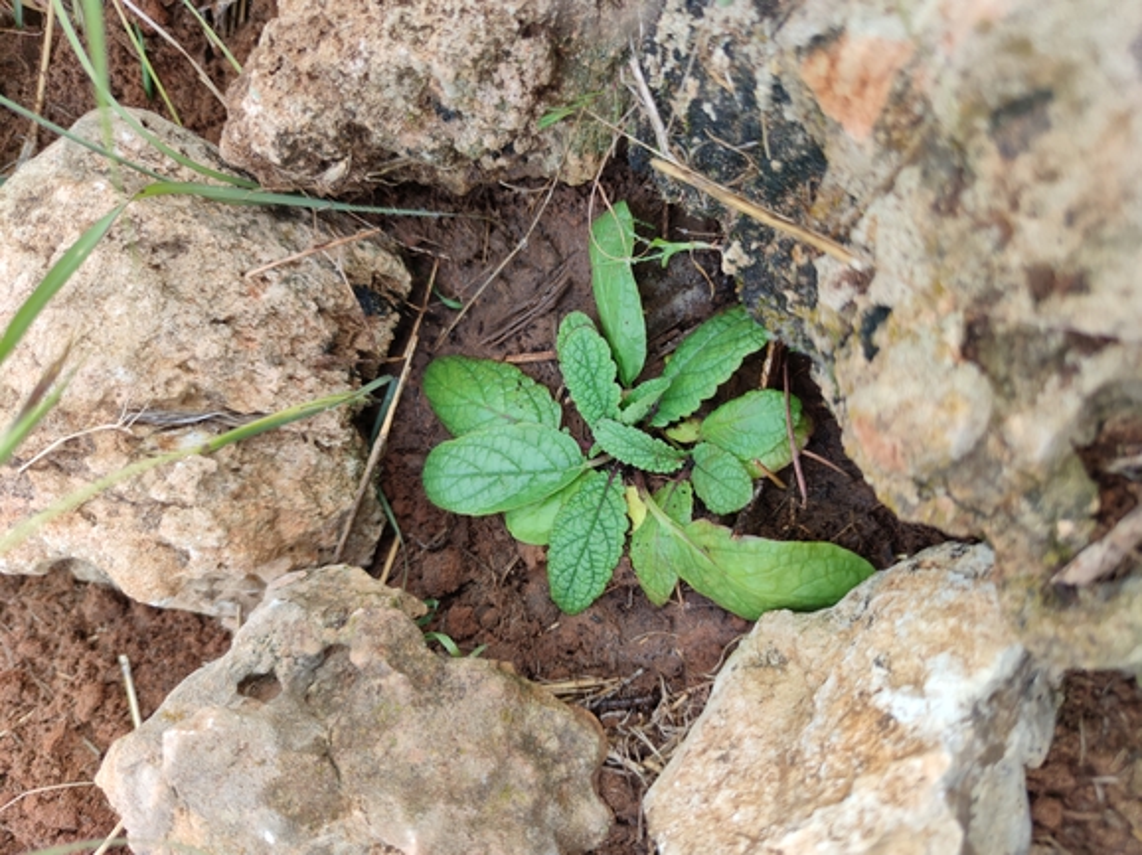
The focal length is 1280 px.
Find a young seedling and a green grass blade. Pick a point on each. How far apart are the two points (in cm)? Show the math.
Young seedling: pixel (625, 441), depth ≈ 35.3 cm
Green grass blade: pixel (265, 198), depth ≈ 33.6 cm
Difference across the image ≈ 11.5 cm
Depth difference = 35.3 − 33.6 = 1.7 cm
Total distance = √(difference across the image² + depth difference²) = √(11.5² + 1.7²) = 11.6 cm
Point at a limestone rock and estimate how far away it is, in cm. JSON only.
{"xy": [354, 743], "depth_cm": 31.6}
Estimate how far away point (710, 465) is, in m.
0.347
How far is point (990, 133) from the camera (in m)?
0.231
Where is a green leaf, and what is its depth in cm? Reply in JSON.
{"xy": [757, 567], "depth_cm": 33.6}
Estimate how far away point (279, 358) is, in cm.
34.2
